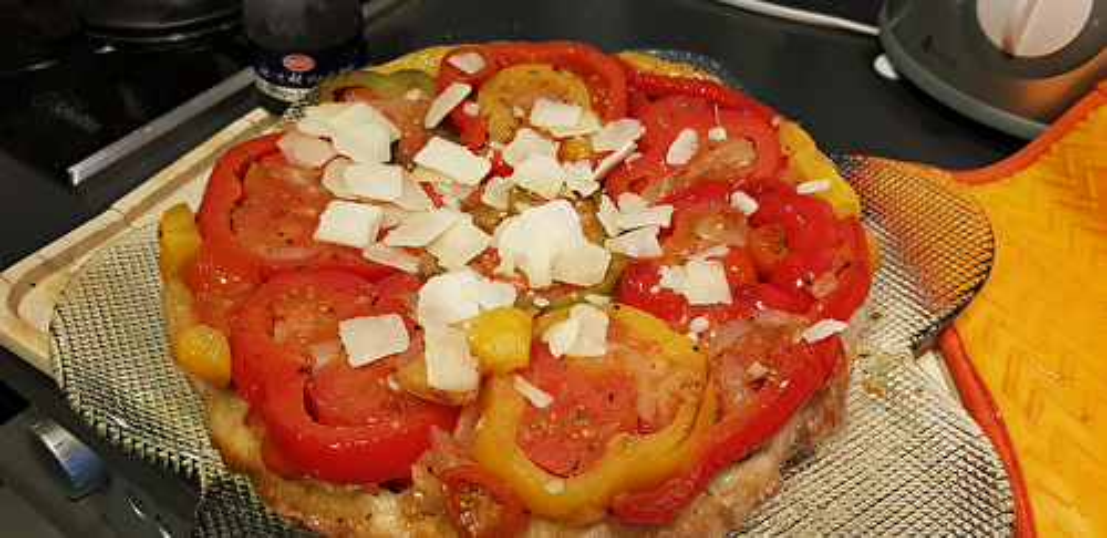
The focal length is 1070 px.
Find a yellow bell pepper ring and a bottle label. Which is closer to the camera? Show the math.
Yellow bell pepper ring: pixel (621, 448), depth ≈ 32.8 cm
Bottle label: pixel (304, 67), depth ≈ 53.1 cm
Compare the depths: 32.8 < 53.1
Closer: yellow bell pepper ring
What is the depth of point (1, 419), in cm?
50.5
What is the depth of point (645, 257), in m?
0.391
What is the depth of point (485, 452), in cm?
32.8
